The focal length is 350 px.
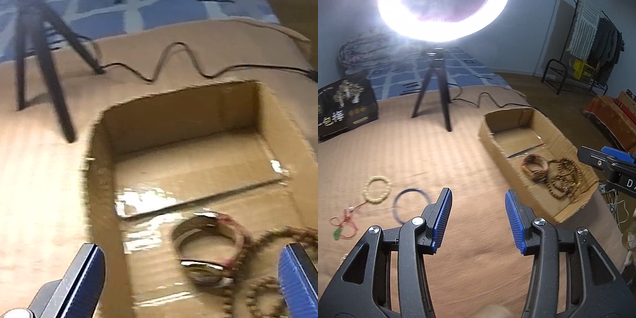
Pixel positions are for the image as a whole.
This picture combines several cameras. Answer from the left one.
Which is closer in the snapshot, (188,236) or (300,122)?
(188,236)

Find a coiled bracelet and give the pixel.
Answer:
[210,250]

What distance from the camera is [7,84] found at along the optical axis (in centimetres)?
50.2

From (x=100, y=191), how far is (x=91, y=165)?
0.023m

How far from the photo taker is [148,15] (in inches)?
23.91

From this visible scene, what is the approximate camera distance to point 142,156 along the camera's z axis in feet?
1.138

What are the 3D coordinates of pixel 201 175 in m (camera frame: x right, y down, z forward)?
(0.039, 0.015, 0.320)

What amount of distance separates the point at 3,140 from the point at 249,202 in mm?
314

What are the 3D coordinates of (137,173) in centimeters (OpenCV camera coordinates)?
(-2.1, 1.4, 33.3)

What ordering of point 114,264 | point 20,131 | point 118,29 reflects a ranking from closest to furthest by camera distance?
point 114,264, point 20,131, point 118,29

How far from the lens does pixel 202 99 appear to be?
1.072 ft

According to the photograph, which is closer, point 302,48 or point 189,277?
point 189,277

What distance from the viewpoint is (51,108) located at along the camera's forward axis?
444 millimetres

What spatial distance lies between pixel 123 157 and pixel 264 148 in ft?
0.461

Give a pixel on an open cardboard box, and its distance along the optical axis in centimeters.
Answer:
(109, 190), 31.0 centimeters

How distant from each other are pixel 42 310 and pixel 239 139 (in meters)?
0.291

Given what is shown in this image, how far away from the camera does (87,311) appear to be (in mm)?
92

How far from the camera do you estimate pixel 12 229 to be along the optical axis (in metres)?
0.321

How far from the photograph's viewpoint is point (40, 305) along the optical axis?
83mm
